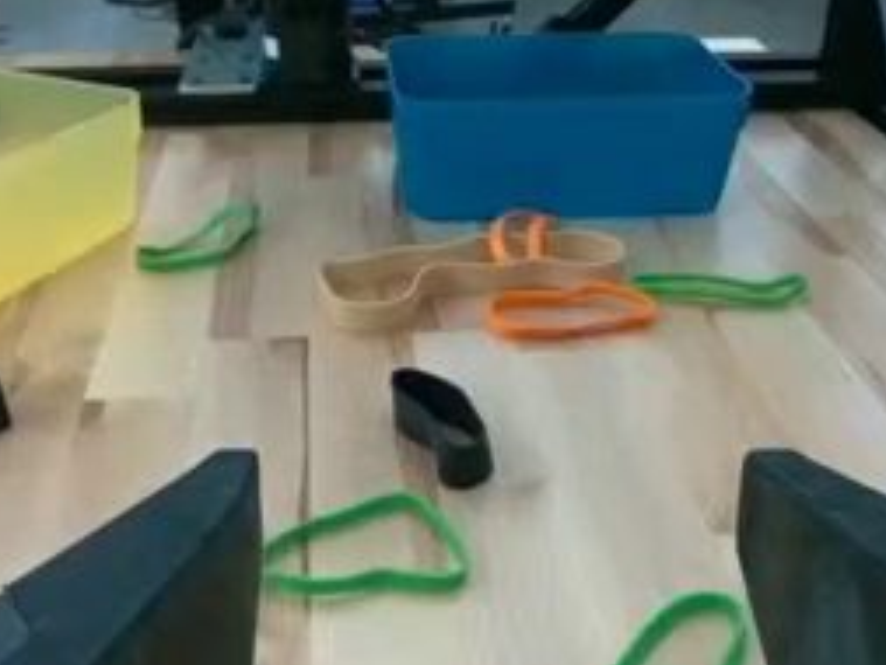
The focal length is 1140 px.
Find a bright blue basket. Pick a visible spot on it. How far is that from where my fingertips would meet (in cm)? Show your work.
Where the fingertips would meet: pixel (507, 496), depth ≈ 11.0 cm
Bright blue basket: pixel (558, 124), depth ≈ 57.7 cm
Ahead = object depth - fingertip depth = 57.7 - 11.0 = 46.7 cm
Right of the fingertips ≈ 6.9 cm
Down from the fingertips ≈ -10.7 cm
Straight-line distance = √(ahead² + right² + down²) = √(46.7² + 6.9² + (-10.7)²) = 48.4 cm
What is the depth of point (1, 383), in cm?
45.6
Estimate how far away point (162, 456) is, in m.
0.411
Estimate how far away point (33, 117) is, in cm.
60.4
